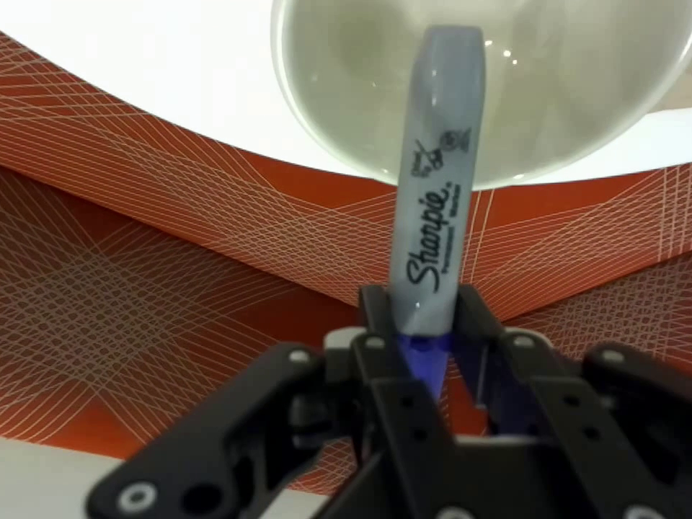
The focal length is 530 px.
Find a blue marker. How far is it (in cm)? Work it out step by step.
Position in the image: (449, 69)
Edge pixels: (396, 205), (467, 214)
Size in the image = √((467 - 396)² + (214 - 205)²) = 72 px
True size ≈ 2.0 cm
Depth = focal length · true size / size in the image = 530 · 2.0 / 72 = 14.7 cm
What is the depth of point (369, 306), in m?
0.15
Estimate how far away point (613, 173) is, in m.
0.29
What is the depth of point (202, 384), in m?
0.79
